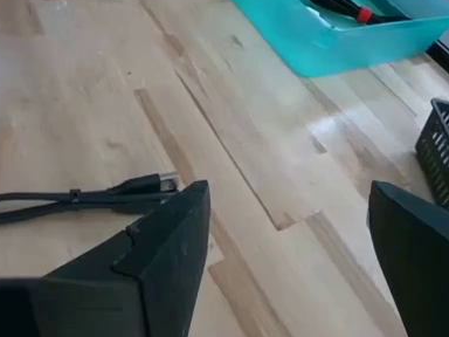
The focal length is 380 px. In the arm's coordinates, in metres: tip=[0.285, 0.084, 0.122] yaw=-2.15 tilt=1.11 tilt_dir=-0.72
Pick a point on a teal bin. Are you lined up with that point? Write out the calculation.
Teal bin: at (324, 45)
Where the gripper would land if lowered vertically: (214, 335)
Offset right in the picture ≈ 0.078 m
Offset up in the picture ≈ 0.246 m
Picture right, in the arm's axes = (cos(yaw), sin(yaw)) = (cos(-2.15), sin(-2.15)) = (-0.547, -0.837)
Picture up, in the arm's axes = (-sin(yaw), cos(yaw)) = (0.837, -0.547)
Move = offset right × picture right + offset up × picture up = 0.078 × (-0.547, -0.837) + 0.246 × (0.837, -0.547) = (0.163, -0.200) m
New position = tip + move = (0.285, 0.084) + (0.163, -0.200) = (0.448, -0.116) m
Distance to move = √(0.163² + (-0.200)²) = 0.258 m
Lined up (within 0.02 m)? 0.258 ≥ 0.02, so no
